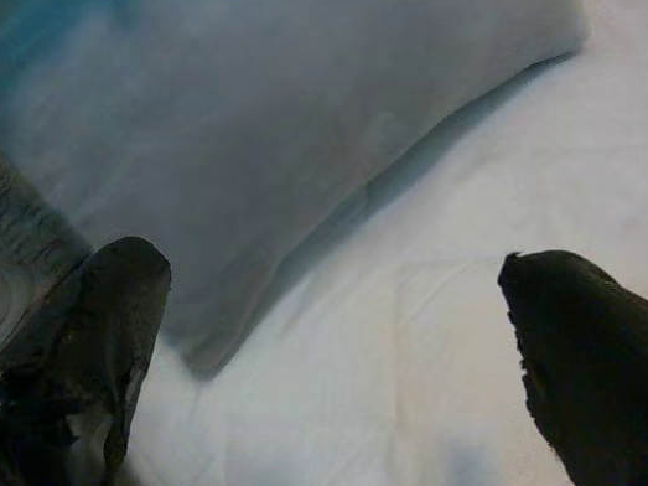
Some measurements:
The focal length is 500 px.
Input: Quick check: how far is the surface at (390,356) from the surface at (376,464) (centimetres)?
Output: 5.1 cm
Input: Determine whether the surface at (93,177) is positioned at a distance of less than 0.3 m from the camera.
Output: yes
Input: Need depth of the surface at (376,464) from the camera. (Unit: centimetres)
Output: 23.1 cm
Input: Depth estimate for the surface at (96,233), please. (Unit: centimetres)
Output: 23.2 cm
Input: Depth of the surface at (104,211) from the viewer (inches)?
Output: 9.0 in
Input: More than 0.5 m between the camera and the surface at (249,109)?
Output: no
